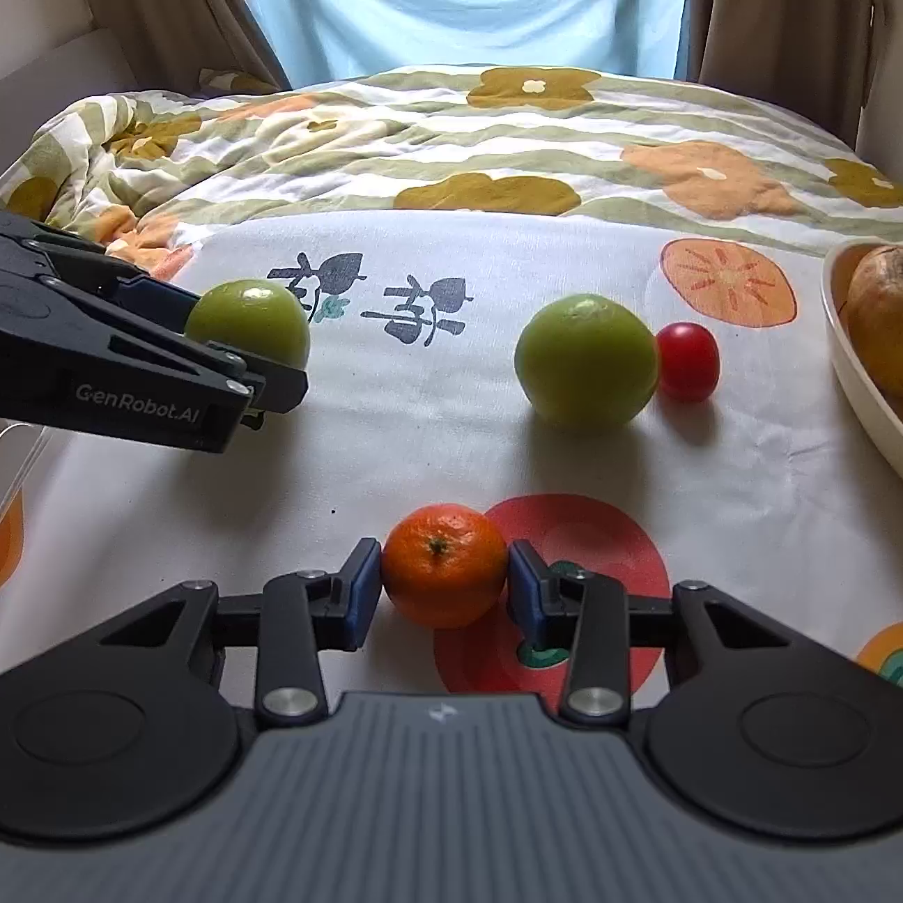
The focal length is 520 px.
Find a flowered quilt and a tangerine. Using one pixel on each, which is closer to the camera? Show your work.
Flowered quilt: pixel (146, 174), depth ≈ 82.2 cm
Tangerine: pixel (444, 561), depth ≈ 12.9 cm
Depths: 12.9 < 82.2
Closer: tangerine
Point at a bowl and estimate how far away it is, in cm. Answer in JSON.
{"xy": [878, 410], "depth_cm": 15.3}
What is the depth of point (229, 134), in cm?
90.5
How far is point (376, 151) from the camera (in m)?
0.818
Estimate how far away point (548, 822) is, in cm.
3.8
